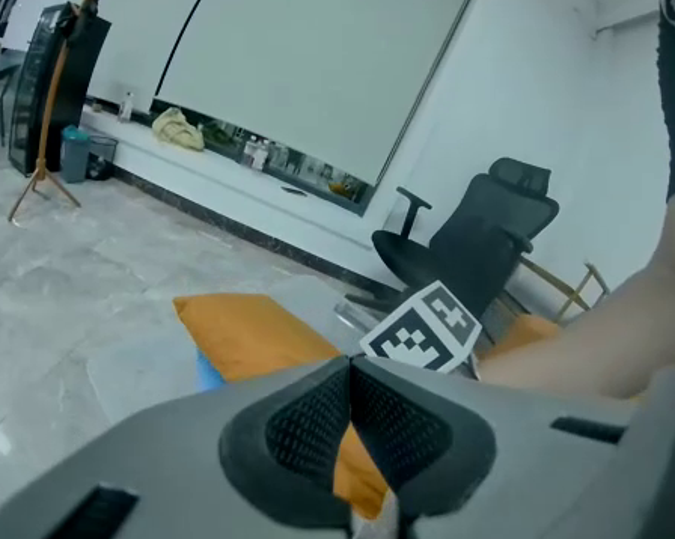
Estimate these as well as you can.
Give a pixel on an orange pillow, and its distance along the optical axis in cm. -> (256, 333), 26cm
